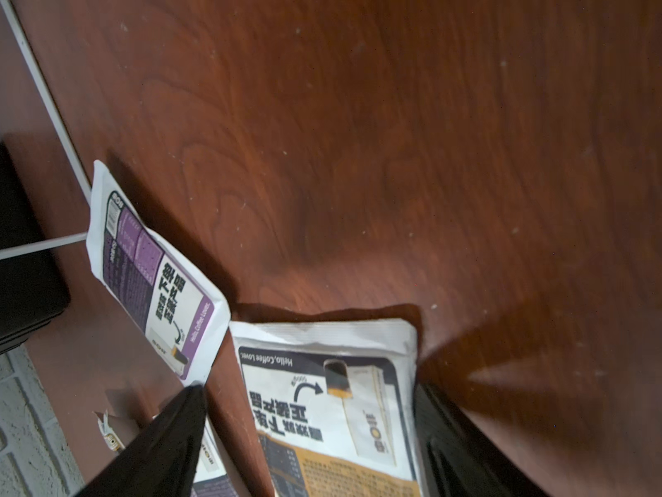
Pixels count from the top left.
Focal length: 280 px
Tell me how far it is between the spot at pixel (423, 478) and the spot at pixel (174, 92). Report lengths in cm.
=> 17.8cm
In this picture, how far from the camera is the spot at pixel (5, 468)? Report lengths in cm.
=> 47.6cm
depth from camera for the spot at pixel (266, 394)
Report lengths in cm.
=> 13.6cm
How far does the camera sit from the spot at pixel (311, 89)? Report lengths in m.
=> 0.091m
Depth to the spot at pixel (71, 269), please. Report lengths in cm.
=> 24.1cm
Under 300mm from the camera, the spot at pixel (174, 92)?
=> yes
